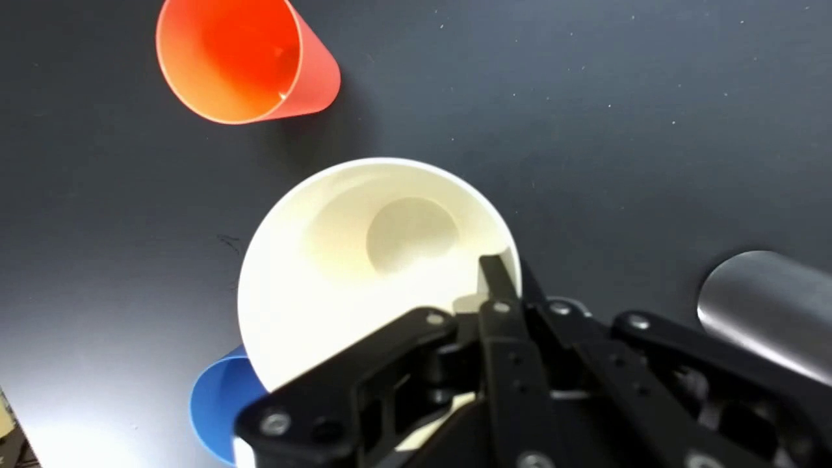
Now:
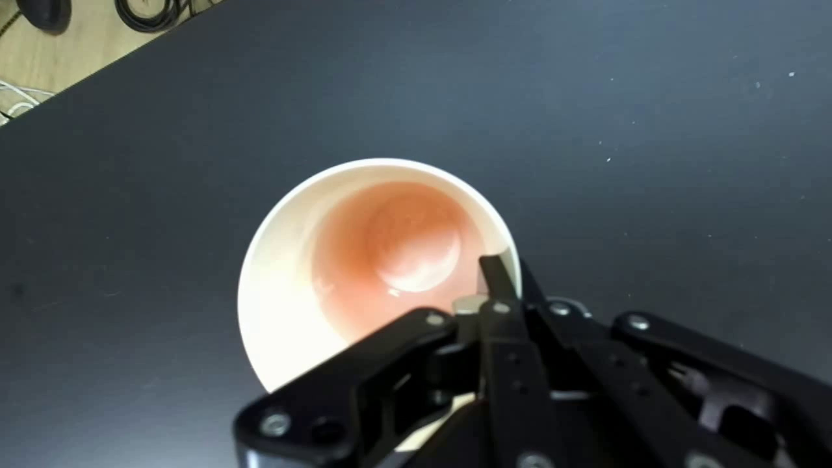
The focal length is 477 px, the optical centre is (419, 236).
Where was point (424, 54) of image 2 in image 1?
out of view
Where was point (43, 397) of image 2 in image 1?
out of view
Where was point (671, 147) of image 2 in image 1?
[489, 20]
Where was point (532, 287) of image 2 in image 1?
on the gripper
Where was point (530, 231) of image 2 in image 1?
[380, 82]
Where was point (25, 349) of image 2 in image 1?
out of view
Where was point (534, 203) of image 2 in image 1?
[384, 59]
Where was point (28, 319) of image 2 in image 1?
out of view
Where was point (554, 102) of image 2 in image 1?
out of view
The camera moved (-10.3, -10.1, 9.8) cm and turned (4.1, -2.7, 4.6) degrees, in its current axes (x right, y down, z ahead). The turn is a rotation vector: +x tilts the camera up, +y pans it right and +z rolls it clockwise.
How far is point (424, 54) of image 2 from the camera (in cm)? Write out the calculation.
In image 1: out of view, so can't triangulate
Depth by eye: about 32.8 cm
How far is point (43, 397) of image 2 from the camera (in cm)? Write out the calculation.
In image 1: out of view, so can't triangulate
Depth by eye: about 40.4 cm
